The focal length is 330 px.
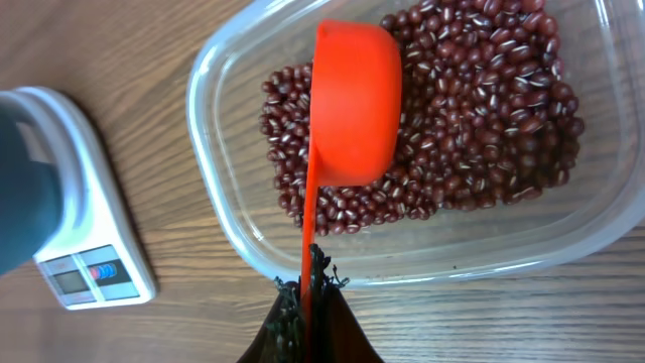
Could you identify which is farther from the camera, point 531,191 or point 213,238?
point 213,238

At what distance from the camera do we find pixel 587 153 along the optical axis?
0.483 ft

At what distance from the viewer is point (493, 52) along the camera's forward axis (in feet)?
0.431

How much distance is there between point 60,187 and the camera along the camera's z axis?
10.38 inches

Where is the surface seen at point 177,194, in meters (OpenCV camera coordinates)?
(-0.116, 0.012, 0.267)

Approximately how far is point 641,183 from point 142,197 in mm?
331

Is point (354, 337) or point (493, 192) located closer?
point (354, 337)

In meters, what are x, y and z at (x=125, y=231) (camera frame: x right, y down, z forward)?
(-0.171, 0.045, 0.286)

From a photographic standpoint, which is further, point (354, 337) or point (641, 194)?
point (641, 194)

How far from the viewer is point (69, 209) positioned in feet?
0.900

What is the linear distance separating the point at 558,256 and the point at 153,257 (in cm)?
30.5

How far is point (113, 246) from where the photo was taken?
0.286 metres

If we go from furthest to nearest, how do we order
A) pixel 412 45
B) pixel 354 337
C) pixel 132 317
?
1. pixel 132 317
2. pixel 412 45
3. pixel 354 337

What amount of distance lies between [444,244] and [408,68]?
9.9 cm

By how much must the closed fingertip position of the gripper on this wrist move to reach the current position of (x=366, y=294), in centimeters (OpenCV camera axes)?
(3.0, 4.0, 11.7)

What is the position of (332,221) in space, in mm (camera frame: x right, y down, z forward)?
(6, 21, 166)

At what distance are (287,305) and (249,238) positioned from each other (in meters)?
0.078

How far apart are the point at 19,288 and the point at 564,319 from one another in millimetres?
598

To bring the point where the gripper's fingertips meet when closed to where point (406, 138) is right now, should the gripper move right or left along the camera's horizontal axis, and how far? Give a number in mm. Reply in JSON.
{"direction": "right", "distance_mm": 41}

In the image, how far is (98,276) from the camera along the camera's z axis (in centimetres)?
31.2

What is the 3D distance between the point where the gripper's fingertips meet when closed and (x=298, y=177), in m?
0.080

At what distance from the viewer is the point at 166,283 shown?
298 mm

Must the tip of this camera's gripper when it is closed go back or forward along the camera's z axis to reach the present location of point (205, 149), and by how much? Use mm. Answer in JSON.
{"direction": "forward", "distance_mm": 52}

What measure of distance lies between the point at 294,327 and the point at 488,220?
0.461ft

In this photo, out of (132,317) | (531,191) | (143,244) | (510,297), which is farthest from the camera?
(132,317)

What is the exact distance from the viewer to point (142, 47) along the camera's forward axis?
0.251 m

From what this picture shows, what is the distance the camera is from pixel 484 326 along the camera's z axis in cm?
18.3
